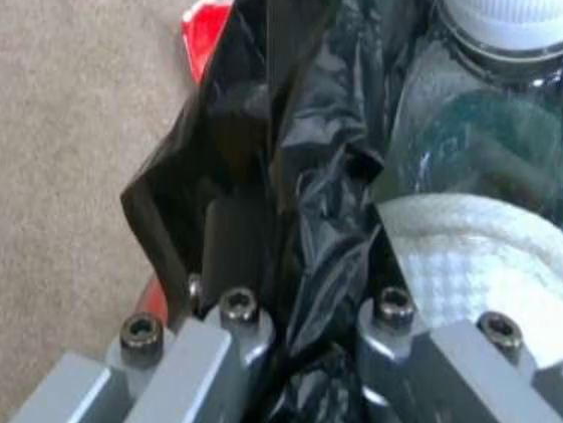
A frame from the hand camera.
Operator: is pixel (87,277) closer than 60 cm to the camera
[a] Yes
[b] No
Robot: a
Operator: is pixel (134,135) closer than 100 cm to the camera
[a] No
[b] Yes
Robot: b
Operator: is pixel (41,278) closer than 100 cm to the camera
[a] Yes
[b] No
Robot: a
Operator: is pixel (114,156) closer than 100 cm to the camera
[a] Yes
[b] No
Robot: a
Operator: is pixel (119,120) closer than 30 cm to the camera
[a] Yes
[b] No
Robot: b
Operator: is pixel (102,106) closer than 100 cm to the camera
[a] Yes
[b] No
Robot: a
